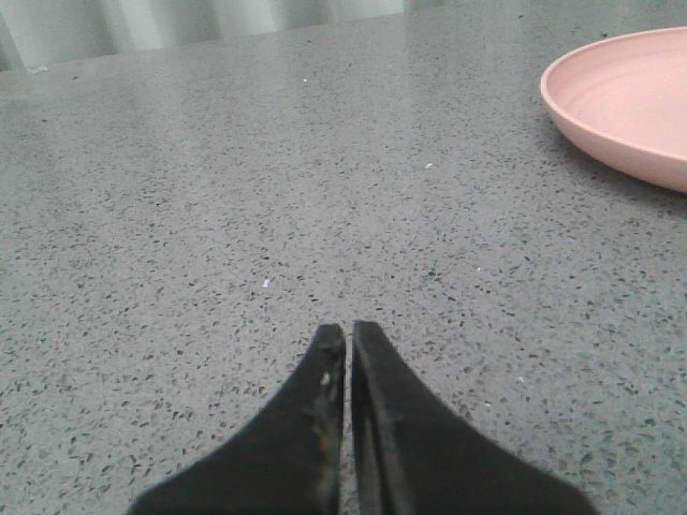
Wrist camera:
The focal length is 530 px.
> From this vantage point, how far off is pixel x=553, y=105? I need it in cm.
27.1 centimeters
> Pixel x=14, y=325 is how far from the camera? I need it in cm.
22.1 centimeters
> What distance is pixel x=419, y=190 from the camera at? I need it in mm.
271 millimeters
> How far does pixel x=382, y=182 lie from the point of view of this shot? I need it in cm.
28.3 centimeters
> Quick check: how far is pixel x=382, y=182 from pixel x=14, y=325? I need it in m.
0.181 meters
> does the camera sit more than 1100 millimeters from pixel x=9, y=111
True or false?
False
